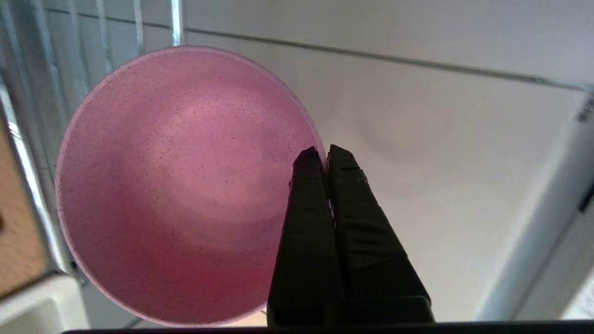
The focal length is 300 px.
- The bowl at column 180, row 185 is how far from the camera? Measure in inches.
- 6.7 in
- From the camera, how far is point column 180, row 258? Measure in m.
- 0.156 m
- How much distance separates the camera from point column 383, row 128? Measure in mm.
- 212 mm
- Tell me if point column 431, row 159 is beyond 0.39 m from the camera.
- no
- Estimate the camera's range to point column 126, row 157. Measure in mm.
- 156 mm
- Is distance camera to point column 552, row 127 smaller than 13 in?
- yes
